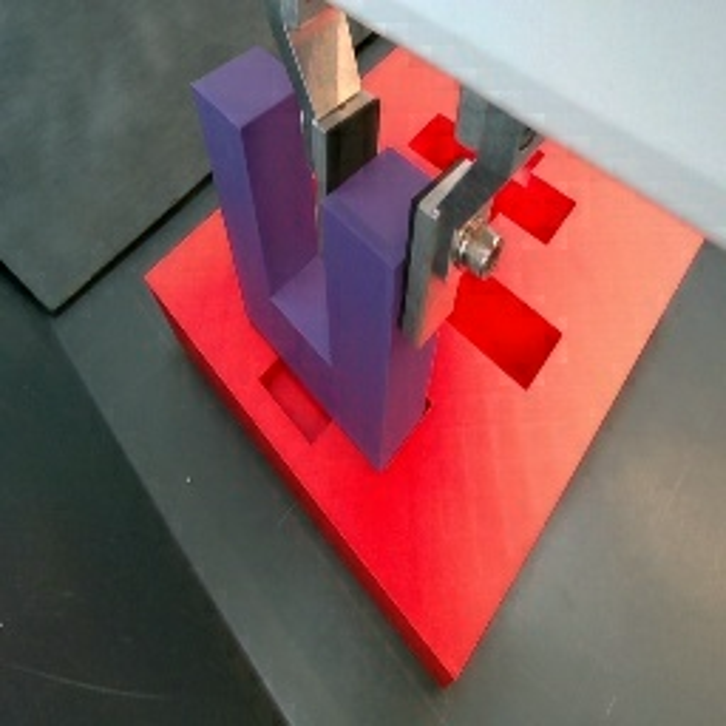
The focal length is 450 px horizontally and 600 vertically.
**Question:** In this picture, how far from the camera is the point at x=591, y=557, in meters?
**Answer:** 0.229 meters

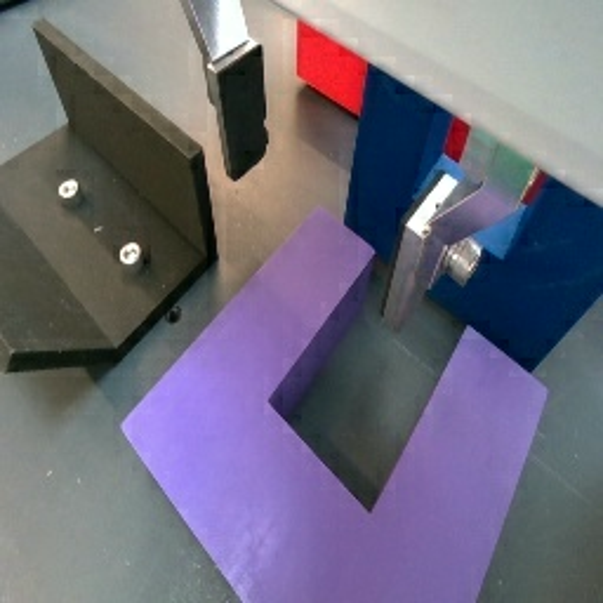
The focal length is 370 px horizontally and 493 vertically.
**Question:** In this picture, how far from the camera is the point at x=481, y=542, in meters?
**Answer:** 0.101 meters

